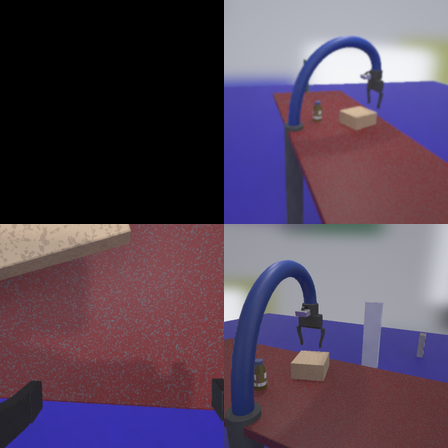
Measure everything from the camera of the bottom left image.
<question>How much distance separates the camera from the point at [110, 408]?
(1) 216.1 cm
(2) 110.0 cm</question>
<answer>2</answer>
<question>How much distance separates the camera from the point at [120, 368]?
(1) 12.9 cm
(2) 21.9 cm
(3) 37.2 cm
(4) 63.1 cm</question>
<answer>2</answer>
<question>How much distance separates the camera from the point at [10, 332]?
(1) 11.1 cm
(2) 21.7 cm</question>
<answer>2</answer>
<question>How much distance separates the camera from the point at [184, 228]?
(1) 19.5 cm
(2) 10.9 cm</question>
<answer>1</answer>
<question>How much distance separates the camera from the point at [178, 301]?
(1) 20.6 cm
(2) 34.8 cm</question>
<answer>1</answer>
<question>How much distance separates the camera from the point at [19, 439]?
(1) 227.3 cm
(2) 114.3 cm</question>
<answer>2</answer>
